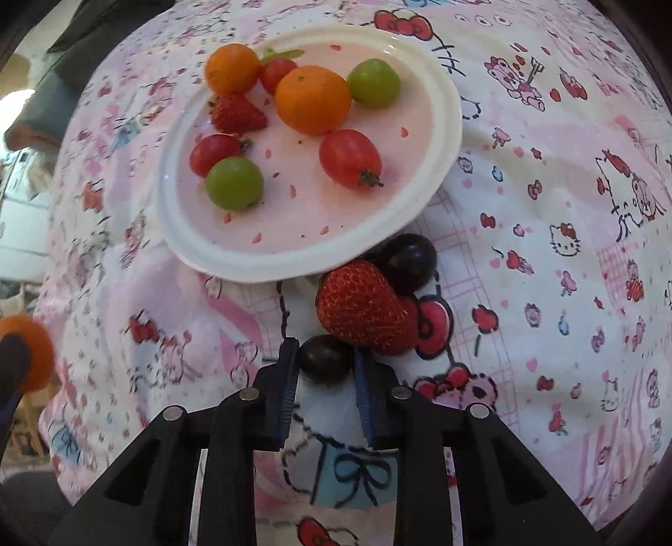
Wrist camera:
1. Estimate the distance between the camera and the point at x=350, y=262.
Approx. 0.103 meters
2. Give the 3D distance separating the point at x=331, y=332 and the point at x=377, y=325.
Approx. 0.020 meters
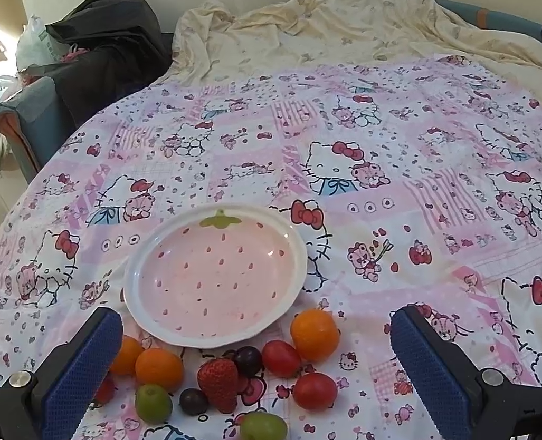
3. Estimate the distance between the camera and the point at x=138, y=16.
Approx. 1.051 meters
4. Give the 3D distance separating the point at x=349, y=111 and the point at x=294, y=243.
Approx. 0.352 meters
